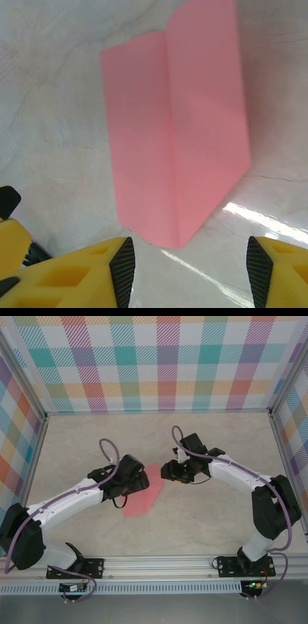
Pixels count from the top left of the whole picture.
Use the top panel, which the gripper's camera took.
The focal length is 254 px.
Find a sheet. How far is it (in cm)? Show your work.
Pixel: (176, 141)
Edge pixels: (166, 27), (190, 238)
Apparent size = sqrt((190 - 166)^2 + (238 - 27)^2) = 212 px
Actual size ≈ 18.5 cm
Depth = focal length * actual size / apparent size = 254 * 18.5 / 212 = 22.2 cm
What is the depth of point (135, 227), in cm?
28.3
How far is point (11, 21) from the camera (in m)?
0.37
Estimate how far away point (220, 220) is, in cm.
20.9
